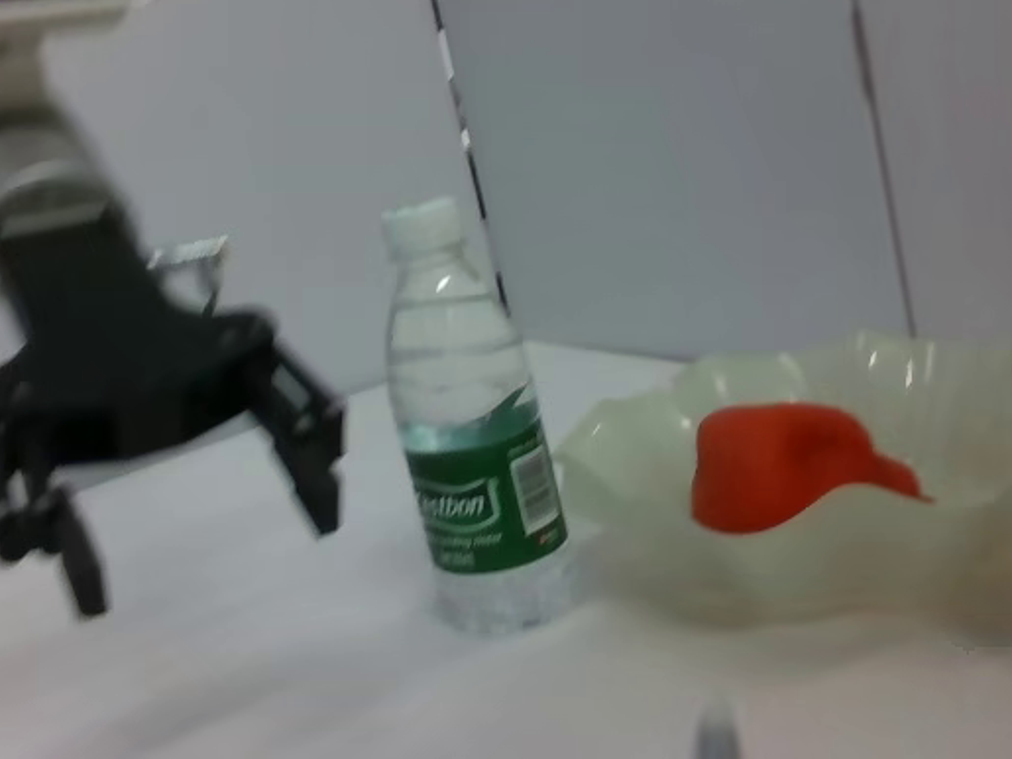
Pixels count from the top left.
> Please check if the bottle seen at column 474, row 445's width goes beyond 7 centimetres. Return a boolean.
False
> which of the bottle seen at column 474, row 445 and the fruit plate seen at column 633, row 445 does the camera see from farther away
fruit plate
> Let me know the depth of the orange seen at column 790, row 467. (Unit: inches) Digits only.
18.1
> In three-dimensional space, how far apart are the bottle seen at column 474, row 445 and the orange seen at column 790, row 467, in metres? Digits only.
0.121
